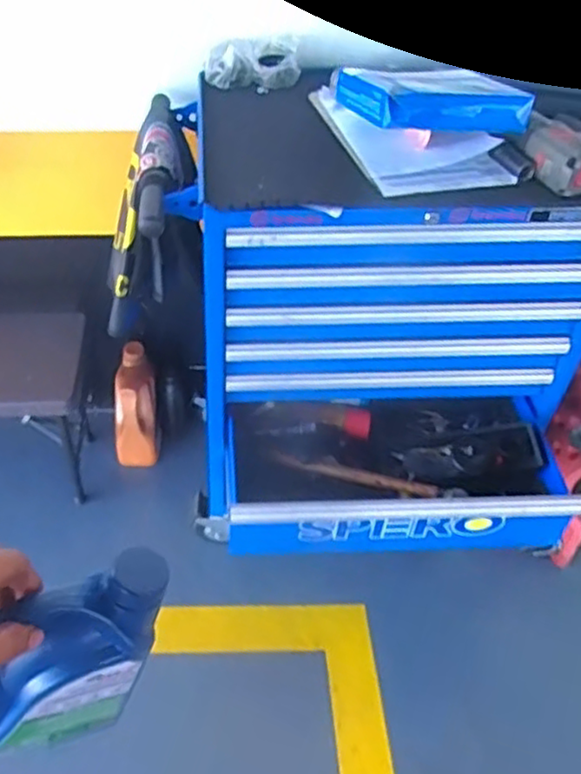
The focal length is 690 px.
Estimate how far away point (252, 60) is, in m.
1.21
